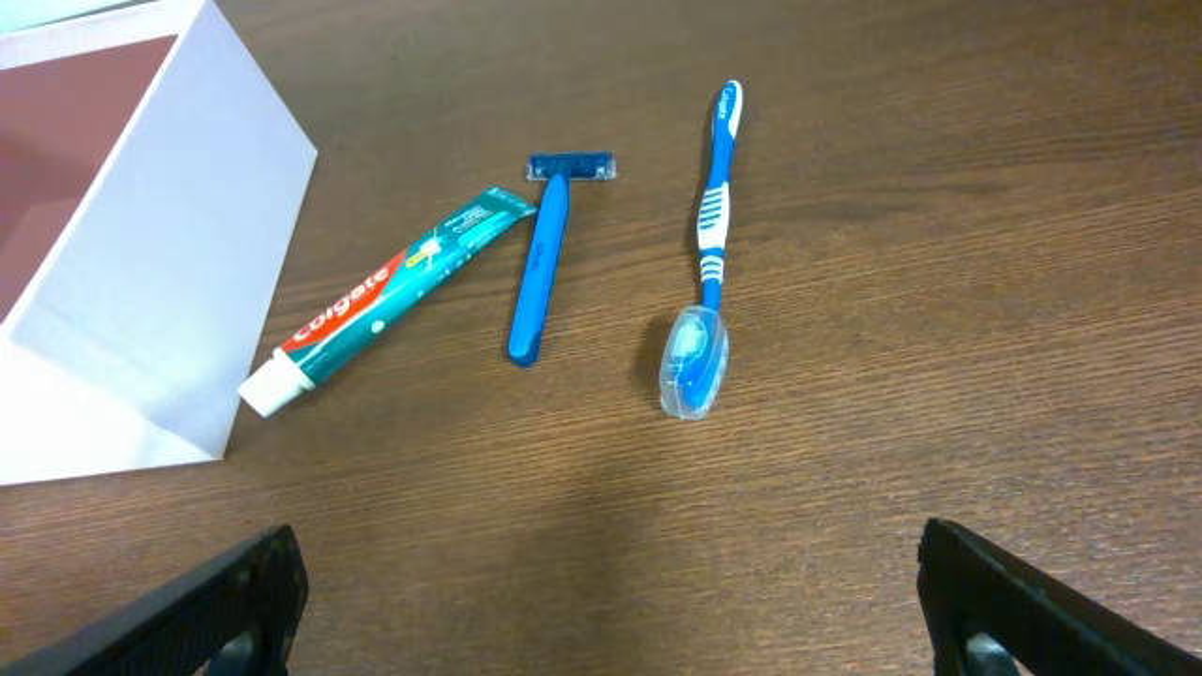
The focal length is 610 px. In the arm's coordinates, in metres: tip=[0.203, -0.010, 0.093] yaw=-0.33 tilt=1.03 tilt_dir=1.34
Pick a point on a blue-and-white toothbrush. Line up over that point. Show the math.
Blue-and-white toothbrush: at (690, 368)
Spot straight below the gripper: (655, 648)
Gap right in the image ≈ 0.018 m
Gap up in the image ≈ 0.083 m
Image right, in the arm's axes = (cos(yaw), sin(yaw)) = (cos(-0.33), sin(-0.33)) = (0.946, -0.324)
Image up, in the arm's axes = (-sin(yaw), cos(yaw)) = (0.324, 0.946)
Move = gap right × image right + gap up × image up = 0.018 × (0.946, -0.324) + 0.083 × (0.324, 0.946) = (0.044, 0.073) m
New position = tip + move = (0.203, -0.010) + (0.044, 0.073) = (0.247, 0.063) m
Distance to move = √(0.044² + 0.073²) = 0.085 m
Lined up before the move (within 0.02 m)? 0.085 ≥ 0.02, so no
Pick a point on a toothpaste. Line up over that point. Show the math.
Toothpaste: at (344, 329)
Spot straight below the gripper: (655, 648)
Gap right in the image ≈ -0.119 m
Gap up in the image ≈ 0.116 m
Image right, in the arm's axes = (cos(yaw), sin(yaw)) = (cos(-0.33), sin(-0.33)) = (0.946, -0.324)
Image up, in the arm's axes = (-sin(yaw), cos(yaw)) = (0.324, 0.946)
Move = gap right × image right + gap up × image up = -0.119 × (0.946, -0.324) + 0.116 × (0.324, 0.946) = (-0.075, 0.148) m
New position = tip + move = (0.203, -0.010) + (-0.075, 0.148) = (0.128, 0.138) m
Distance to move = √((-0.075)² + 0.148²) = 0.166 m
Lined up before the move (within 0.02 m)? 0.166 ≥ 0.02, so no
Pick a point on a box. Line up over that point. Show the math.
Box: at (160, 156)
Spot straight below the gripper: (655, 648)
Gap right in the image ≈ -0.174 m
Gap up in the image ≈ 0.160 m
Image right, in the arm's axes = (cos(yaw), sin(yaw)) = (cos(-0.33), sin(-0.33)) = (0.946, -0.324)
Image up, in the arm's axes = (-sin(yaw), cos(yaw)) = (0.324, 0.946)
Move = gap right × image right + gap up × image up = -0.174 × (0.946, -0.324) + 0.160 × (0.324, 0.946) = (-0.113, 0.208) m
New position = tip + move = (0.203, -0.010) + (-0.113, 0.208) = (0.090, 0.198) m
Distance to move = √((-0.113)² + 0.208²) = 0.237 m
Lined up before the move (within 0.02 m)? 0.237 ≥ 0.02, so no
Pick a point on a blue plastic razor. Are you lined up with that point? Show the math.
Blue plastic razor: at (570, 168)
Spot straight below the gripper: (655, 648)
Gap right in the image ≈ -0.030 m
Gap up in the image ≈ 0.208 m
Image right, in the arm's axes = (cos(yaw), sin(yaw)) = (cos(-0.33), sin(-0.33)) = (0.946, -0.324)
Image up, in the arm's axes = (-sin(yaw), cos(yaw)) = (0.324, 0.946)
Move = gap right × image right + gap up × image up = -0.030 × (0.946, -0.324) + 0.208 × (0.324, 0.946) = (0.039, 0.206) m
New position = tip + move = (0.203, -0.010) + (0.039, 0.206) = (0.242, 0.196) m
Distance to move = √(0.039² + 0.206²) = 0.210 m
Lined up (within 0.02 m)? 0.210 ≥ 0.02, so no
